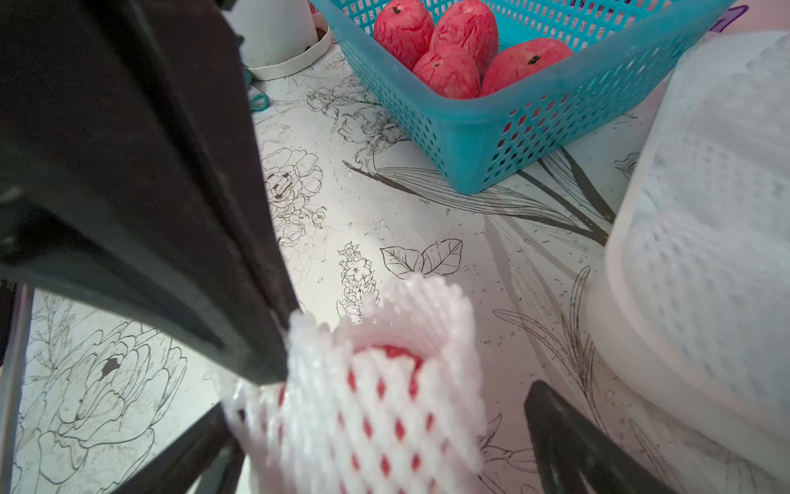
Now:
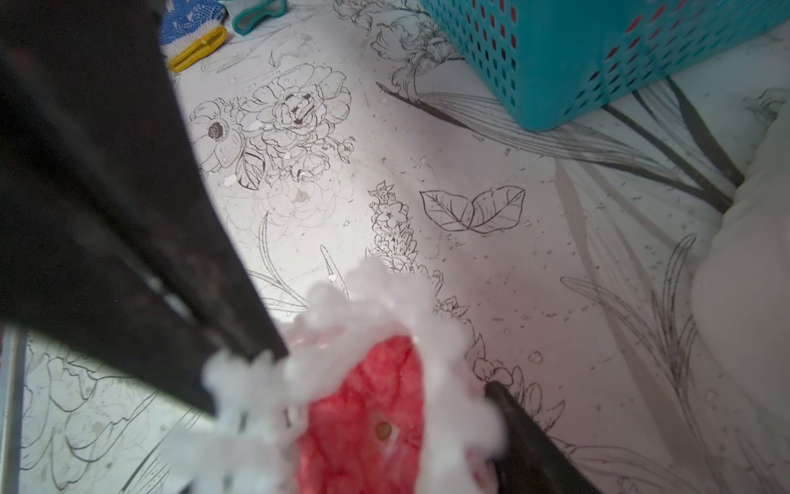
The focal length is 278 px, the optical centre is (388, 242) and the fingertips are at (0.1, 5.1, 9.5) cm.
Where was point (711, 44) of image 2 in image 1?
[591, 122]
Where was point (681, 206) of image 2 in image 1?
[578, 245]
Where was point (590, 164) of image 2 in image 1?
[510, 217]
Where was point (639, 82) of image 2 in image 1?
[541, 153]
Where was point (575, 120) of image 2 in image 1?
[497, 183]
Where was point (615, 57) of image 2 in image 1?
[519, 137]
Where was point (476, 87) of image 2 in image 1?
[422, 161]
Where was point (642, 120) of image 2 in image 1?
[546, 181]
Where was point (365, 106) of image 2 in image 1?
[334, 181]
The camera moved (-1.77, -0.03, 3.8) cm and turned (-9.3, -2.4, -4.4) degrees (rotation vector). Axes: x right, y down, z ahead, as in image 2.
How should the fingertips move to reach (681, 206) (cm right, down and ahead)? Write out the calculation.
Same point in image 1: (578, 245)
Lens distortion: small
Corrected for the turn = (578, 245) rotated by (9.3, 2.4, 4.4) degrees = (598, 215)
Shift in x = 598 − 681 = -83 px
Pixels from centre = 598 − 388 = 210 px
Depth = (focal length × move right − pixels from centre × move ahead) ÷ shift = (278 × (-1.77) − 210 × 3.8) ÷ (-83) = (-492.06 − 798) ÷ (-83) = -1290.06 ÷ (-83) = 15.5 cm
Right of the camera = (x − centre x) × depth ÷ focal length = (681 − 388) × 15.5 ÷ 278 = 16.3 cm
Down from the camera = (y − centre y) × depth ÷ focal length = (206 − 242) × 15.5 ÷ 278 = -2.0 cm
From the fingertips = (right, down, depth) − fingertips = (16.3, -2.0, 15.5) − (0.1, 5.1, 9.5) = (16.2, -7.1, 6.0) cm
Between the fingers? no
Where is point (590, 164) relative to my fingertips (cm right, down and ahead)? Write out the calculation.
Same point in image 1: (510, 217)
Lens distortion: small
Corrected for the turn = (510, 217) rotated by (9.3, 2.4, 4.4) degrees = (531, 180)
Shift in x = 531 − 590 = -59 px
Pixels from centre = 531 − 388 = 143 px
Depth = (focal length × move right − pixels from centre × move ahead) ÷ shift = (278 × (-1.77) − 143 × 3.8) ÷ (-59) = (-492.06 − 543.4) ÷ (-59) = -1035.46 ÷ (-59) = 17.6 cm
Right of the camera ≈ 12.8 cm
Down from the camera ≈ -4.6 cm
From the fingertips = (right, down, depth) − fingertips = (12.8, -4.6, 17.6) − (0.1, 5.1, 9.5) = (12.7, -9.7, 8.1) cm
Between the fingers? no
